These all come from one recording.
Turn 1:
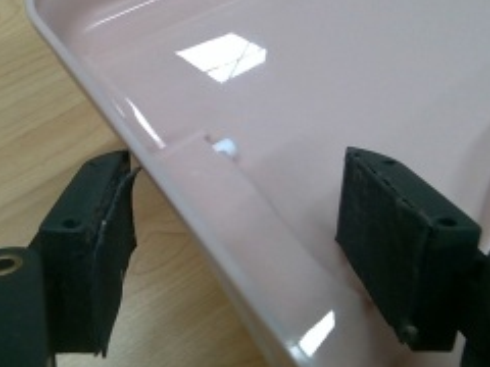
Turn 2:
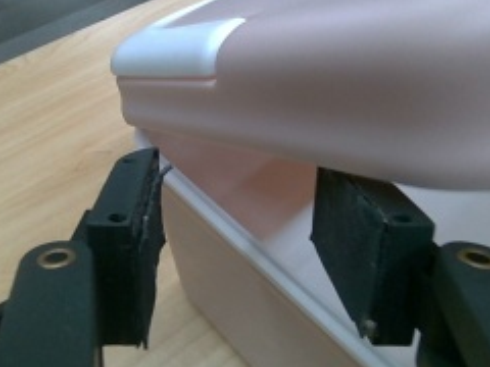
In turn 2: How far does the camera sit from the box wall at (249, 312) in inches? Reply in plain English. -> It's about 7.1 in away.
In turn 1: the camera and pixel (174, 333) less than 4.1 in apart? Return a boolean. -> false
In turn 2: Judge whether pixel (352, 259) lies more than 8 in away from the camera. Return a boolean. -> false
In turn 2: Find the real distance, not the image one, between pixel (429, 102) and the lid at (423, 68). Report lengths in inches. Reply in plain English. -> Close to 0.2 in.
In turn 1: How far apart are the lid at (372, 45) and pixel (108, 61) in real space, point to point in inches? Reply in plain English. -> Roughly 3.9 in in a straight line.
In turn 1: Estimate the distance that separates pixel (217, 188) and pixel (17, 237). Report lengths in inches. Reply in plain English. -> ~5.1 in
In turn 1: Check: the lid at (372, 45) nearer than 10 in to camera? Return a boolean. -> true
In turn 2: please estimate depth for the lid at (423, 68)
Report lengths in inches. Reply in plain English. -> Approximately 2.6 in.
